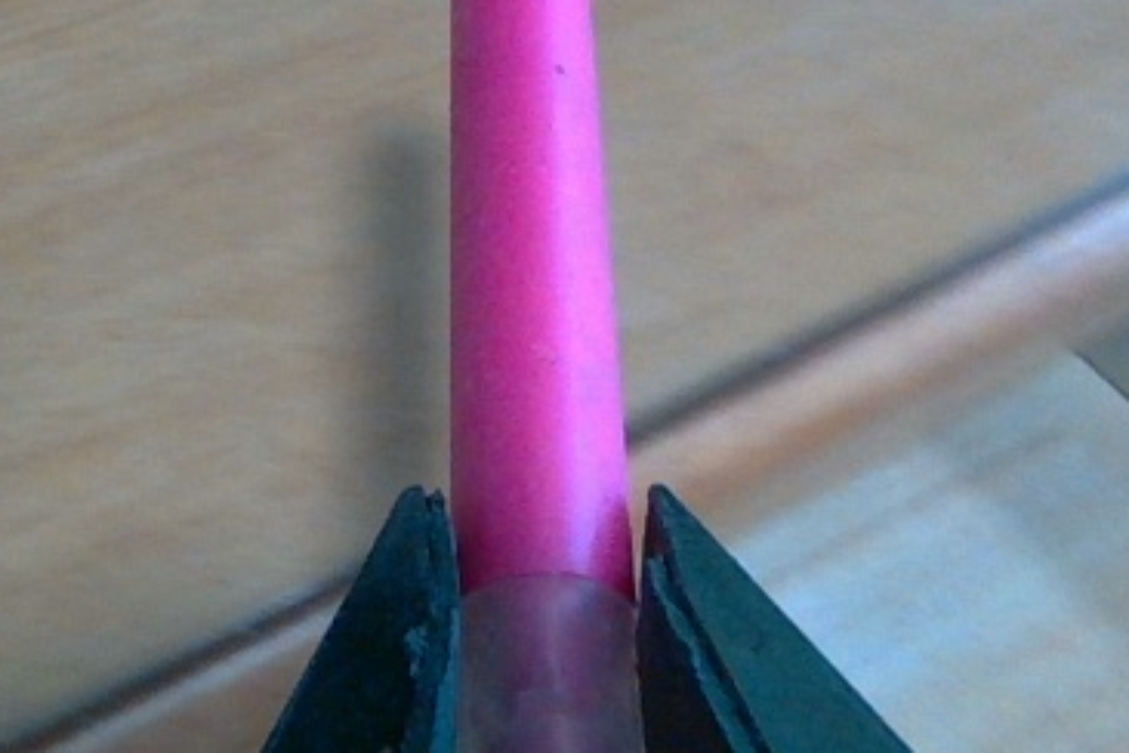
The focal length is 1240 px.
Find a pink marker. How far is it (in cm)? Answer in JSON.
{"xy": [538, 378], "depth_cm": 11.2}
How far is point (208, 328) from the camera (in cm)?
19.9
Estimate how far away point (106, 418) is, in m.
0.189
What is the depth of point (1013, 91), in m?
0.233
